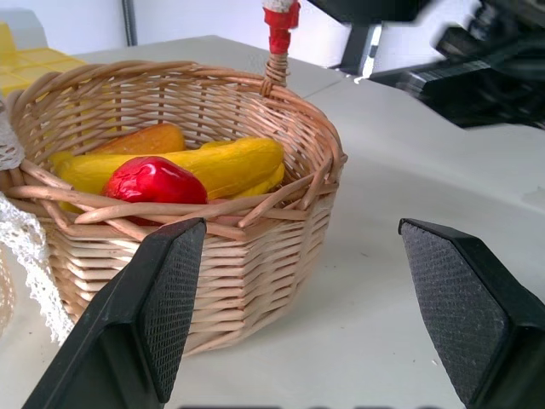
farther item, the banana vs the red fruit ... the banana
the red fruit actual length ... 4 centimeters
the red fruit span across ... 2 centimeters
